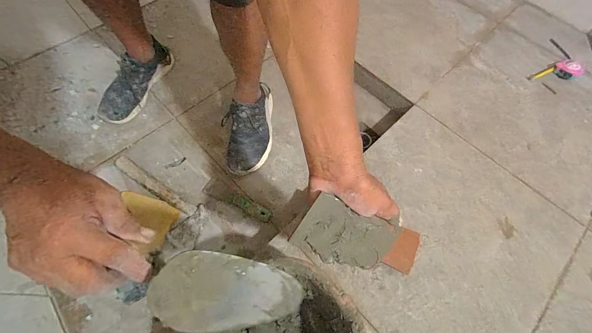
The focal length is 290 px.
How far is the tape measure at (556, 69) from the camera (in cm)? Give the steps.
Endpoints: (530, 75), (581, 75)
True size ≈ 14.3 cm
Size in the image = 581 − 530 = 51 px
Depth = focal length × true size ÷ size in the image = 290 × 14.3 ÷ 51 = 81.3 cm
